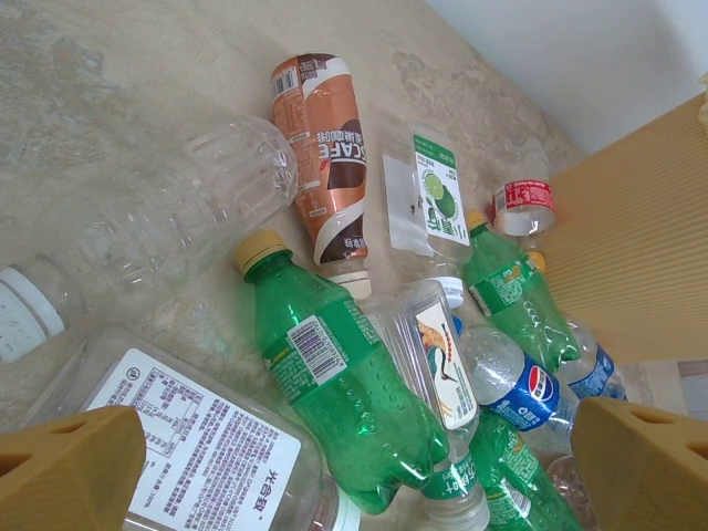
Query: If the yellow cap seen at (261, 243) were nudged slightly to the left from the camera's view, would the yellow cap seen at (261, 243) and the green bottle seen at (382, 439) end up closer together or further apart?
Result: further apart
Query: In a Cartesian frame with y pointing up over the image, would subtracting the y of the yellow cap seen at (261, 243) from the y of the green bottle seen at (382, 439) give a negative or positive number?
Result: negative
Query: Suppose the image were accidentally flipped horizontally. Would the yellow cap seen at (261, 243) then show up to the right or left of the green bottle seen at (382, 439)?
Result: right
